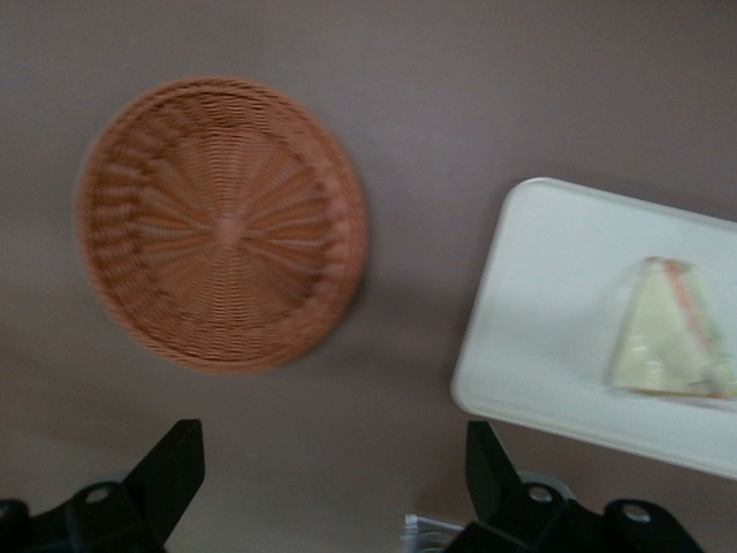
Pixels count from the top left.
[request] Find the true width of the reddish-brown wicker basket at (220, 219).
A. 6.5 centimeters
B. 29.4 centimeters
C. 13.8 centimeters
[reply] B
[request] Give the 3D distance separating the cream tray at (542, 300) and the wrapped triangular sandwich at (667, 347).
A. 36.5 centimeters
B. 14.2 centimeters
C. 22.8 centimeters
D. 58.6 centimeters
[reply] B
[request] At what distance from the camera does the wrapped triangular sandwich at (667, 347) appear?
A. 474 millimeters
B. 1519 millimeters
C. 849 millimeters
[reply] A
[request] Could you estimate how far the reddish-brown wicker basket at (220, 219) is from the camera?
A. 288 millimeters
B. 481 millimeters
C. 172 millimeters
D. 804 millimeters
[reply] B
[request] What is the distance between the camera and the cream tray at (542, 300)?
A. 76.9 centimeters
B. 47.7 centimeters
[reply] B
